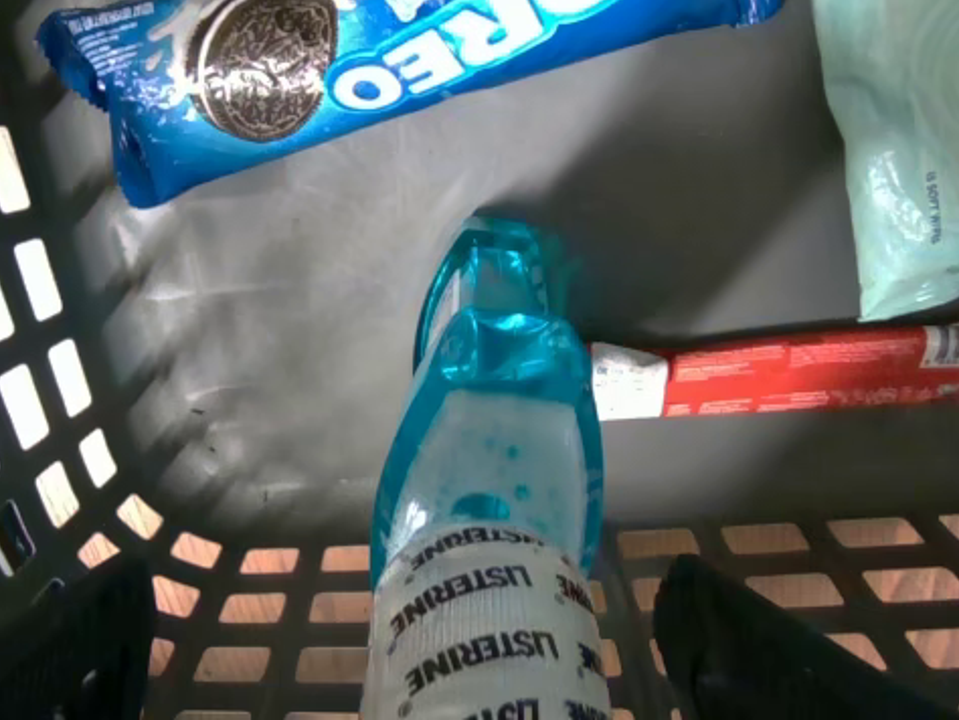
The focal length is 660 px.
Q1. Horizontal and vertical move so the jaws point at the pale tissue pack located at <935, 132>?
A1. Right by 146 millimeters, up by 49 millimeters

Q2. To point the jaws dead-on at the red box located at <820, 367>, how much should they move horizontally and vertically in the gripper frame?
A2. Right by 140 millimeters, down by 27 millimeters

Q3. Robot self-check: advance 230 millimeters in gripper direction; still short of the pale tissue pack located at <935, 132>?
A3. No

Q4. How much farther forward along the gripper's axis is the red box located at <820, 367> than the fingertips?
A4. 124 millimeters

